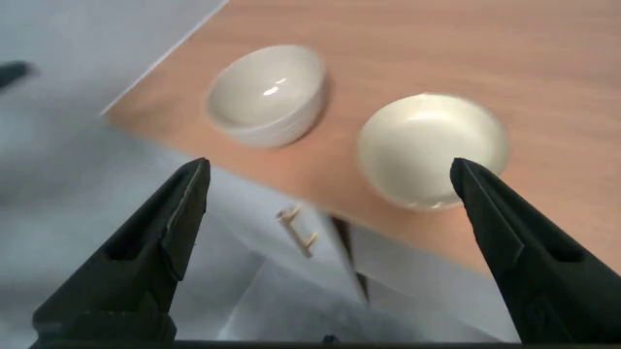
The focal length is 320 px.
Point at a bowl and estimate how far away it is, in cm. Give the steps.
Location: (432, 129)
Edges: (375, 190), (484, 108)
Apparent size = sqrt((484 - 375)^2 + (190 - 108)^2) = 136 px
Physical size ≈ 15.0 cm
Depth = focal length * physical size / apparent size = 320 * 15.0 / 136 = 35.3 cm
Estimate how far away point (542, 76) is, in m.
0.391
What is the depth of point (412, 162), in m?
0.365
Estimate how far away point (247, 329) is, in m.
1.084
